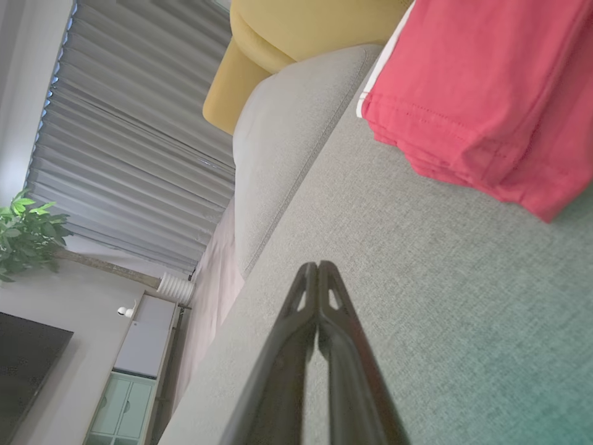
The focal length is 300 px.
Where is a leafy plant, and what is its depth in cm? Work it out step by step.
Location: (27, 232)
Opposite edges: (7, 282), (36, 203)
Size in pixels = √((36 - 7)² + (282 - 203)²) = 84 px
Physical size ≈ 76.6 cm
Depth = focal length · physical size / size in pixels = 300 · 76.6 / 84 = 273.6 cm
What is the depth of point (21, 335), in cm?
222.8
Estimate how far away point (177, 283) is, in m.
3.378
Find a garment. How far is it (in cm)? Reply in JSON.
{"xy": [496, 90], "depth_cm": 10.8}
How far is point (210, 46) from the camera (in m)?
3.082
